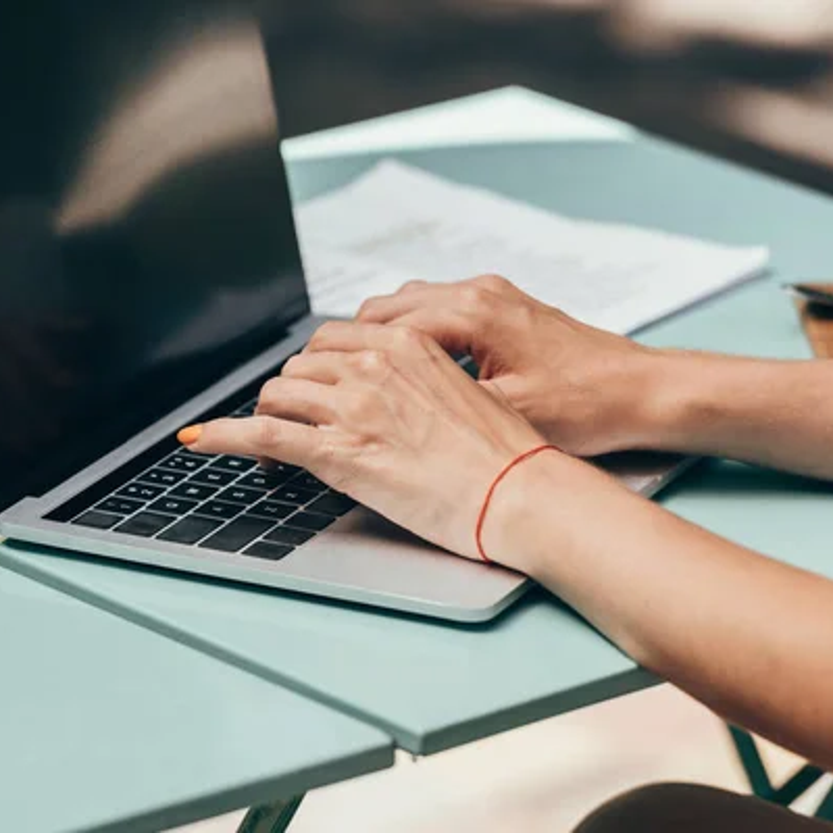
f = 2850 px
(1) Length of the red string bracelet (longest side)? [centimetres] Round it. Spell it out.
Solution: five centimetres
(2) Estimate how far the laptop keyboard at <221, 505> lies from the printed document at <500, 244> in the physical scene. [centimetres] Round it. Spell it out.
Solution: thirty-eight centimetres
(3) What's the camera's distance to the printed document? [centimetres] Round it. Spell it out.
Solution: one hundred fifty-three centimetres
